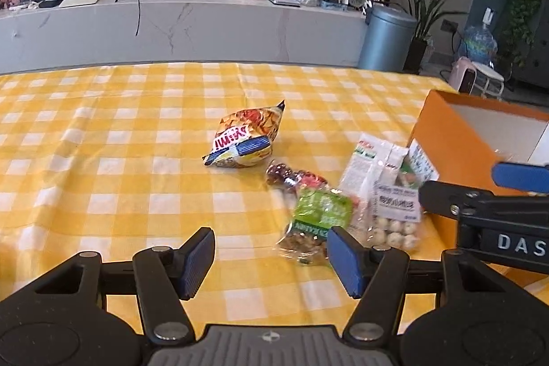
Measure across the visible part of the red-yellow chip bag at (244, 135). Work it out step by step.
Physical span ~ 6.1 cm
Opposite edges: (239, 111), (251, 166)
Span in the image = sqrt((251 - 239)**2 + (166 - 111)**2) = 56 px
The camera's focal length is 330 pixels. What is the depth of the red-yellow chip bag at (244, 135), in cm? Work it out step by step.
Distance from the camera = focal length * physical span / span in the image = 330 * 6.1 / 56 = 35.9 cm
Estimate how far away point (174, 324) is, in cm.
6.3
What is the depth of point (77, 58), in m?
1.365
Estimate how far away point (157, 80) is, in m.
0.499
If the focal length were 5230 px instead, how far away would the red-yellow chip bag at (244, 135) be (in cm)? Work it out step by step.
Distance from the camera = focal length * physical span / span in the image = 5230 * 6.1 / 56 = 569.7 cm
